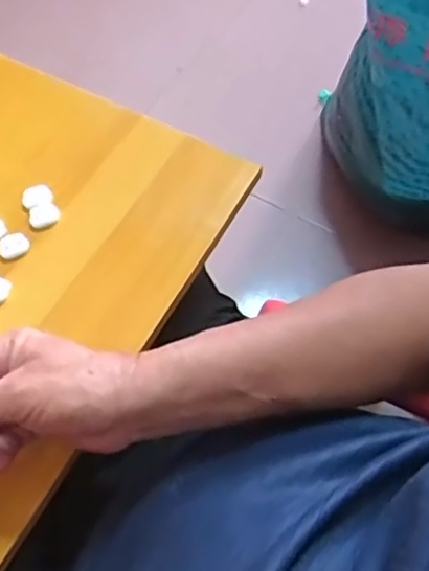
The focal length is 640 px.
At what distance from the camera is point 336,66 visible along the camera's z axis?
134.5cm

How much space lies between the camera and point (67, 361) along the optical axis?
369 millimetres

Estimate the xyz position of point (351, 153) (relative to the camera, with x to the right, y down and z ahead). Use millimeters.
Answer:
(209, -204, 963)

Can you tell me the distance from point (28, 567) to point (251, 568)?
20.2 cm

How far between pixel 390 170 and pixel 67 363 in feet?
2.029

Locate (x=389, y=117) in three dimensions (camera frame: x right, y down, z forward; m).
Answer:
(0.219, -0.210, 0.779)

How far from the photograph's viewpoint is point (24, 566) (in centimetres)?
43.5

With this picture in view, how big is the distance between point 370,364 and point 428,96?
0.433 metres

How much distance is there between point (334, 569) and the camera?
0.968 ft

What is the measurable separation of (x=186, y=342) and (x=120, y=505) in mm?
130

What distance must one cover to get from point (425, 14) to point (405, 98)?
0.134m

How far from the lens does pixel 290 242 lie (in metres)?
1.181

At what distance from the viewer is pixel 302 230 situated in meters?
1.140

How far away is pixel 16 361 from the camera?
0.371 m

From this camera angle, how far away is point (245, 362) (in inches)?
15.32

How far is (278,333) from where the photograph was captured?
39.7 cm

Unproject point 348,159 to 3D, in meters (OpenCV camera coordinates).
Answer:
(0.208, -0.196, 0.972)
